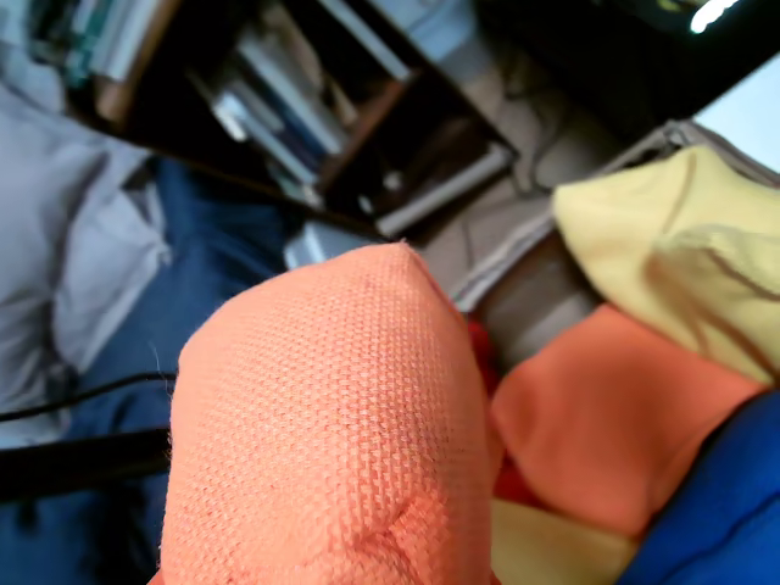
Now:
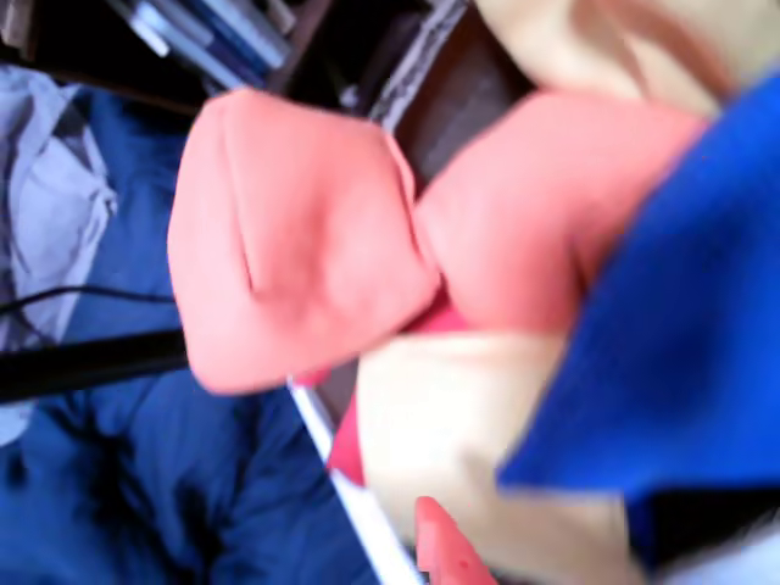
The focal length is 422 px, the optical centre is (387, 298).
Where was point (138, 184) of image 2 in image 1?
[192, 242]
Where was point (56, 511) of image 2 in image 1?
[63, 559]
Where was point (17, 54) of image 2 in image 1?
[108, 125]
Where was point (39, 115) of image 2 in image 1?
[111, 169]
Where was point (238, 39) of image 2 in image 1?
[303, 128]
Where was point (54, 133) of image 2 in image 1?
[122, 187]
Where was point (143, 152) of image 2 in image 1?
[202, 214]
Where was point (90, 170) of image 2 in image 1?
[149, 222]
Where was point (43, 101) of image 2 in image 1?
[117, 158]
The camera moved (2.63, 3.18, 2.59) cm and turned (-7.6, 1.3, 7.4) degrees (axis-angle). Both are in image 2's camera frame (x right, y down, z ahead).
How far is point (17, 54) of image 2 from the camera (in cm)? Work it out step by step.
In image 1: (108, 125)
Lens distortion: too large to triangulate
Estimated depth ≈ 44.8 cm
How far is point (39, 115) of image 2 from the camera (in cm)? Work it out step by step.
In image 1: (111, 169)
Lens distortion: small
With the camera's turn undone = (111, 169) rotated by (7.6, -1.3, -7.4) degrees = (65, 143)
Parallax in y = 143 − 115 = 28 px
Pixels from centre = 143 − 298 = -155 px
Depth = (focal length × move down − pixels from centre × move ahead) ÷ parallax = (422 × 3.18 − (-155) × 2.59) ÷ 28 = (1341.96 − (-401.45)) ÷ 28 = 1743.41 ÷ 28 = 62.3 cm
